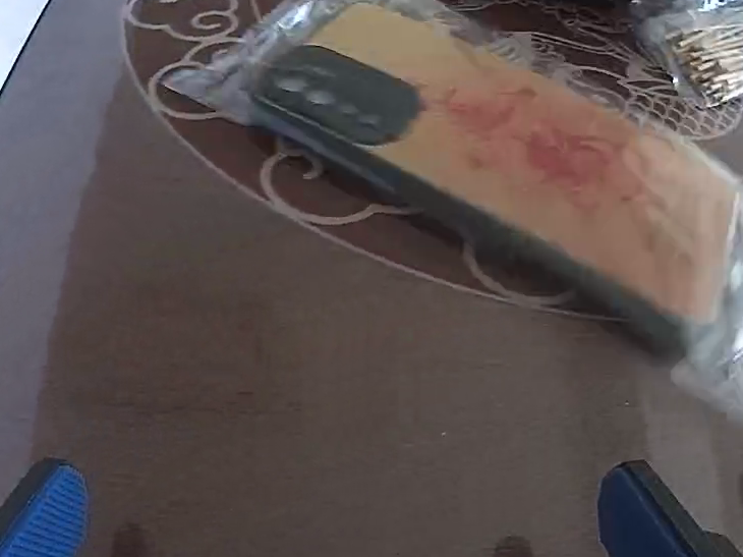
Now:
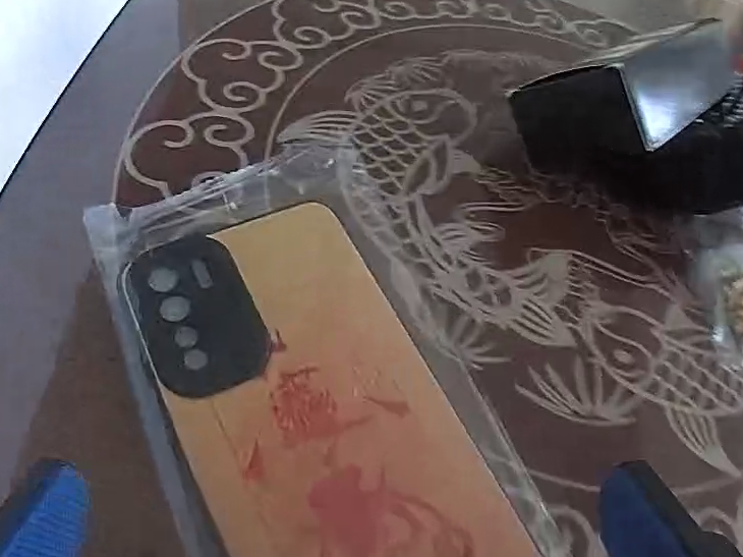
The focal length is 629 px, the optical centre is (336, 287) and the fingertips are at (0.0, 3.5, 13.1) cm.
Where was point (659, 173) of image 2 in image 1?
out of view
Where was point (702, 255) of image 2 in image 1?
[645, 24]
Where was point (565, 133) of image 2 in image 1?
out of view
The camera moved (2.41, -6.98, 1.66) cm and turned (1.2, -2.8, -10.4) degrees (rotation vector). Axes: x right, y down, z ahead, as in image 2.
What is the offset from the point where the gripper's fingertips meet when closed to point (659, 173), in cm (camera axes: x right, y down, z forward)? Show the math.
Match in image 1: out of view, so can't triangulate
Estimated depth ≈ 22.0 cm
Right of the camera ≈ 12.6 cm
Down from the camera ≈ -4.5 cm
Offset = (right, down, depth) - fingertips = (12.6, -4.5, 22.0) - (0.0, 3.5, 13.1) = (12.6, -8.0, 8.9) cm
Between the fingers? no
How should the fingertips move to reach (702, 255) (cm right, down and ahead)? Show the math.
Match in image 1: (645, 24)
Lens distortion: too large to triangulate
Estimated depth ≈ 21.7 cm
Right of the camera ≈ 14.4 cm
Down from the camera ≈ -1.3 cm
Offset = (right, down, depth) - fingertips = (14.4, -1.3, 21.7) - (0.0, 3.5, 13.1) = (14.4, -4.8, 8.6) cm
Between the fingers? no
